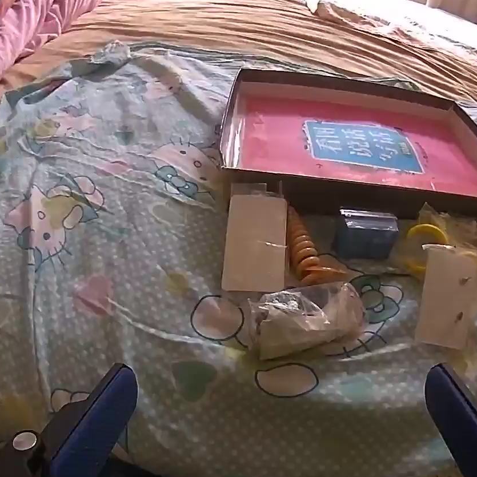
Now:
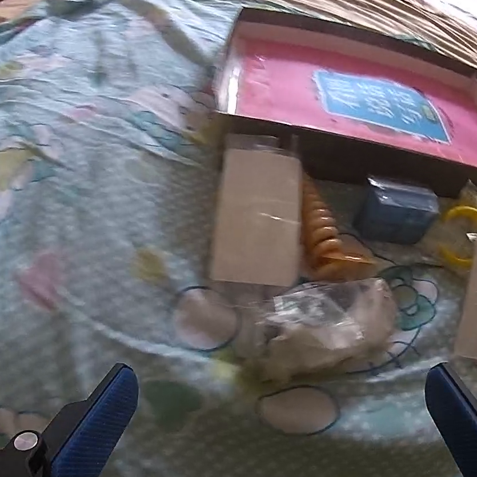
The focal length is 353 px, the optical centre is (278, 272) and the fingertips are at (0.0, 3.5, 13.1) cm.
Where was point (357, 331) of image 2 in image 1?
[326, 318]
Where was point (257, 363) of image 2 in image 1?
[255, 345]
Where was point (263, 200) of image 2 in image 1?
[259, 232]
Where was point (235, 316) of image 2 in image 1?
[239, 315]
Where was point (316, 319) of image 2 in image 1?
[294, 309]
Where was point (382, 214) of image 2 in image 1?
[352, 236]
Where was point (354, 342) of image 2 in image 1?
[323, 326]
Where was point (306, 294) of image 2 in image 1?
[287, 293]
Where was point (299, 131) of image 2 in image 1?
[286, 178]
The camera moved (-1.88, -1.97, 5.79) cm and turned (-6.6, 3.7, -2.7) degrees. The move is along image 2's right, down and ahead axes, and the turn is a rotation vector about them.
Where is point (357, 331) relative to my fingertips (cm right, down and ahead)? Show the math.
Match in image 1: (326, 318)
Lens distortion: small
With the camera's turn undone = (326, 318) rotated by (6.6, -3.7, 2.7) degrees = (301, 279)
Shift in x = 301 - 357 = -56 px
Pixels from centre = 301 - 278 = 23 px
Depth = (focal length * move right - pixels from centre * move ahead) / shift = (353 * (-1.88) - 23 * 5.79) / (-56) = (-663.64 - 133.17) / (-56) = -796.81 / (-56) = 14.2 cm
Right of the camera = (x - centre x) * depth / focal length = (357 - 278) * 14.2 / 353 = 3.2 cm
Down from the camera = (y - centre y) * depth / focal length = (331 - 272) * 14.2 / 353 = 2.4 cm
From the fingertips = (right, down, depth) - fingertips = (3.2, 2.4, 14.2) - (0.0, 3.5, 13.1) = (3.2, -1.1, 1.1) cm
Between the fingers? maybe
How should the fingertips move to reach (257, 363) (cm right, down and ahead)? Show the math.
Match in image 1: (255, 345)
Lens distortion: small
With the camera's turn undone = (255, 345) rotated by (6.6, -3.7, 2.7) degrees = (230, 302)
Shift in y = 302 - 363 = -61 px
Pixels from centre = 302 - 272 = 30 px
Depth = (focal length * move down - pixels from centre * move ahead) / shift = (353 * (-1.97) - 30 * 5.79) / (-61) = (-695.41 - 173.7) / (-61) = -869.11 / (-61) = 14.2 cm
Right of the camera = (x - centre x) * depth / focal length = (257 - 278) * 14.2 / 353 = -0.8 cm
Down from the camera = (y - centre y) * depth / focal length = (363 - 272) * 14.2 / 353 = 3.7 cm
From the fingertips = (right, down, depth) - fingertips = (-0.8, 3.7, 14.2) - (0.0, 3.5, 13.1) = (-0.8, 0.2, 1.1) cm
Between the fingers? maybe
